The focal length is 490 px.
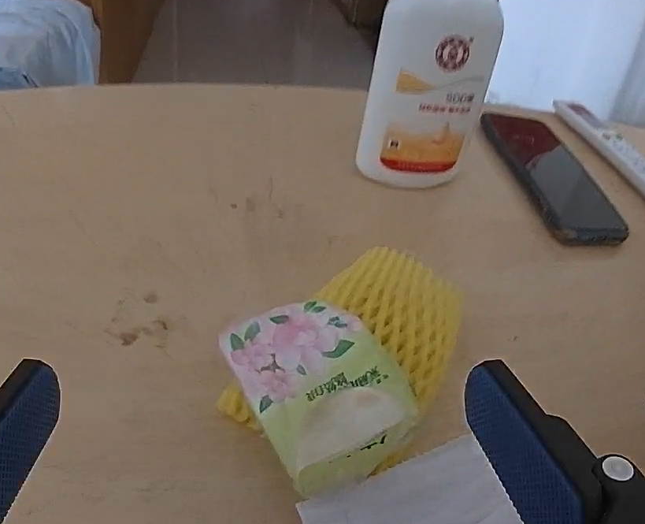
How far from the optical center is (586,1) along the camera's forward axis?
1.37 meters

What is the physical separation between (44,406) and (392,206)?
0.26 meters

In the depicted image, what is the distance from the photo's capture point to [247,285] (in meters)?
0.25

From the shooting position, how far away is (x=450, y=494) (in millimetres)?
182

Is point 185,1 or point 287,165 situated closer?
point 287,165

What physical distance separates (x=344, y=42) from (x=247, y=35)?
56.1cm

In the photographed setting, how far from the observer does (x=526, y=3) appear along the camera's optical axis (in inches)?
53.69

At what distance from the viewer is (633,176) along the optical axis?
0.39 m

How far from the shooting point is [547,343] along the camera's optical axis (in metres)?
0.25

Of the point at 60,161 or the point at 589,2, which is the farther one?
the point at 589,2

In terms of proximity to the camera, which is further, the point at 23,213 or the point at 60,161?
the point at 60,161

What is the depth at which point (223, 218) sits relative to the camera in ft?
0.93

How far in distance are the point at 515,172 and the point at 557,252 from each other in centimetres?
8.4

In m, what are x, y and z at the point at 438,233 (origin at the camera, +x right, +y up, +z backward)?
(0.074, 0.017, -0.304)

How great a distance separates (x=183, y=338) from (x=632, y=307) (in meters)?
0.28

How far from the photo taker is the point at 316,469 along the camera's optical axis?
0.15m

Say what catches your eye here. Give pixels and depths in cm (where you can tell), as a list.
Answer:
- white pump bottle (430, 84): 27.2 cm
- black phone (554, 178): 35.5 cm
- yellow foam net sleeve (404, 313)
- white remote (620, 154): 40.6 cm
- green flowered tissue pack (321, 402): 16.5 cm

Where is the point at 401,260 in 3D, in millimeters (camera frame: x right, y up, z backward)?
(39, 0, -235)
